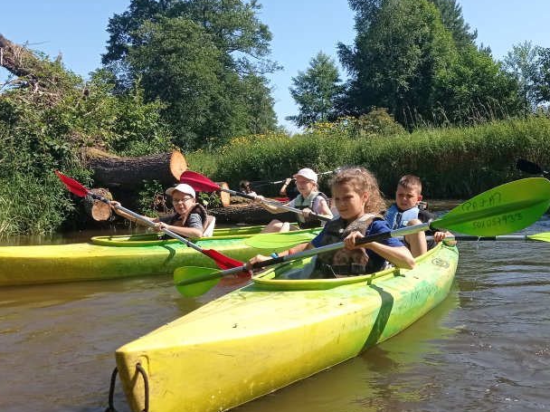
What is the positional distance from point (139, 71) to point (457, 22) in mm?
26734

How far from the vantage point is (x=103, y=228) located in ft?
41.3

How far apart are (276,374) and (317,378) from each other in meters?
0.44

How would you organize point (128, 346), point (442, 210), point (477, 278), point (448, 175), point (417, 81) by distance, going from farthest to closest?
point (417, 81) > point (448, 175) > point (442, 210) > point (477, 278) > point (128, 346)

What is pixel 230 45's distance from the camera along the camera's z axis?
35715mm

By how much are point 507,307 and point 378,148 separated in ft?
37.6

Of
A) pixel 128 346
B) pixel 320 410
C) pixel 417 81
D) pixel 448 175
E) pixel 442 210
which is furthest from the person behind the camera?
pixel 417 81

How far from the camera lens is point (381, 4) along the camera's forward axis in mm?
35676

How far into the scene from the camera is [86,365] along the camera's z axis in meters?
4.02

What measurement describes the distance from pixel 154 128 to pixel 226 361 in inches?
536

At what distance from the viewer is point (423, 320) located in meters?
4.79

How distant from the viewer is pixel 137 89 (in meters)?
16.2

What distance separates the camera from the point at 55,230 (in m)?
12.2

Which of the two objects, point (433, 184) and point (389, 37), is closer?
point (433, 184)

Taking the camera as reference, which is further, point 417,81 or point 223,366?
point 417,81

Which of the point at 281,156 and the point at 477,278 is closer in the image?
the point at 477,278

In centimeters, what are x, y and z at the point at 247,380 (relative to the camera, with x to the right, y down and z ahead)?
(-13, 83, 307)

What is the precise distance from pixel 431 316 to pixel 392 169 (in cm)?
1134

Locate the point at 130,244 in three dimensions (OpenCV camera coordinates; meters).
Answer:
(-1.55, 0.42, 7.10)

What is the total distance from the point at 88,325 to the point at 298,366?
234 centimetres

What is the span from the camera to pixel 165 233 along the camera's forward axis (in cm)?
682

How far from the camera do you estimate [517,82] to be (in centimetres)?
3045

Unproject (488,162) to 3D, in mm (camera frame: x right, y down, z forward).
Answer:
(4767, -973, 14174)
